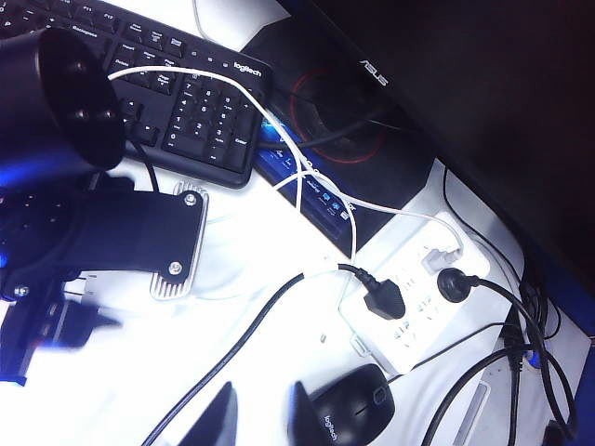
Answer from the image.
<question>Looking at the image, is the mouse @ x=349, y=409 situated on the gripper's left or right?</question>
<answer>right</answer>
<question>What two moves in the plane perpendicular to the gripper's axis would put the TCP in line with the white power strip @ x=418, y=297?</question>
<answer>The in-plane displacement from the gripper axis to the white power strip @ x=418, y=297 amounts to 0.123 m to the right and 0.214 m down.</answer>
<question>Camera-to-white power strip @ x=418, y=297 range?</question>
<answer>About 0.437 m.</answer>
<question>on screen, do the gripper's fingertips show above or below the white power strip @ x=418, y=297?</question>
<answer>The gripper's fingertips appear below the white power strip @ x=418, y=297 in the camera image.</answer>
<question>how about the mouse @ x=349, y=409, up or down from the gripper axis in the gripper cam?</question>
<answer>The gripper should go down.</answer>
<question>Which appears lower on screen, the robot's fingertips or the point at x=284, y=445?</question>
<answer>The point at x=284, y=445 is lower in the picture.</answer>
